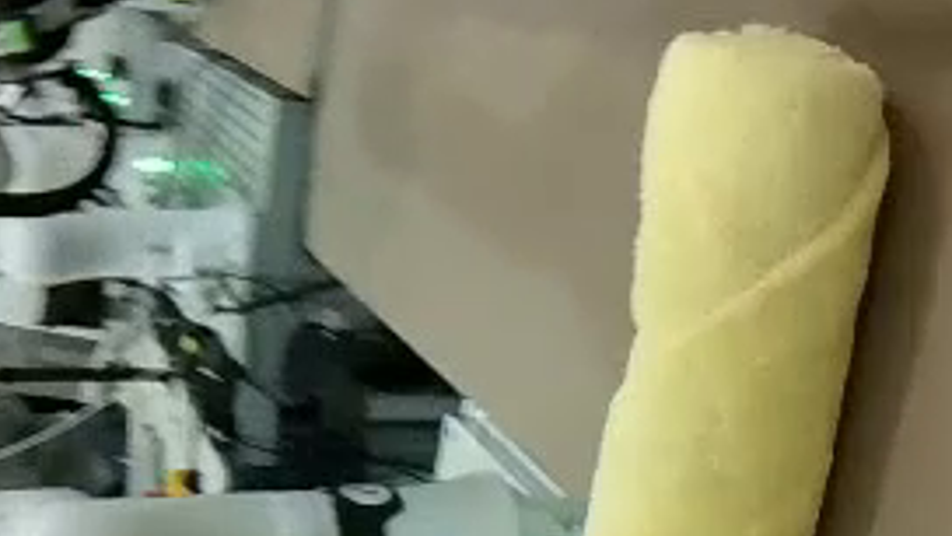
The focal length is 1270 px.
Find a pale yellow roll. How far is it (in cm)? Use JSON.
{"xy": [768, 141], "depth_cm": 37.4}
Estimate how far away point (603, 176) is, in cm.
58.7
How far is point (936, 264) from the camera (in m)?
0.392
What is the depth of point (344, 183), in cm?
95.8
